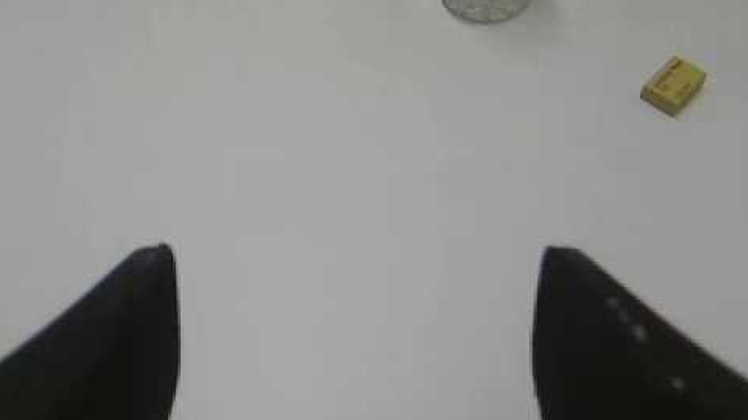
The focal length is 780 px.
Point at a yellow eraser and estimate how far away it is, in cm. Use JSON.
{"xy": [679, 81], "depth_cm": 44.4}
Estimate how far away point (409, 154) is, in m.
0.434
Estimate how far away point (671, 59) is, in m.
0.455
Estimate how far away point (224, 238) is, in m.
0.405
